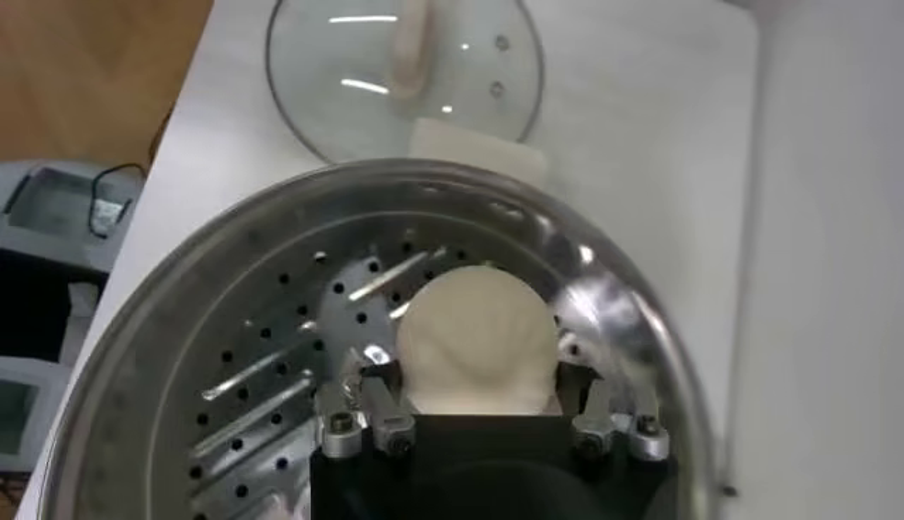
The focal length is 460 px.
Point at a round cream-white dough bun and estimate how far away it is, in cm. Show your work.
Pixel: (478, 355)
Opposite edges: (397, 339), (555, 339)
Size in pixels = 555 - 397 = 158 px
Actual size ≈ 7.9 cm
Distance = focal length * actual size / size in pixels = 460 * 7.9 / 158 = 23.0 cm
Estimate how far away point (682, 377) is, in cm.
23.0
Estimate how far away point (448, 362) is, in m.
0.224
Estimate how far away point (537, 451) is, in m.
0.145
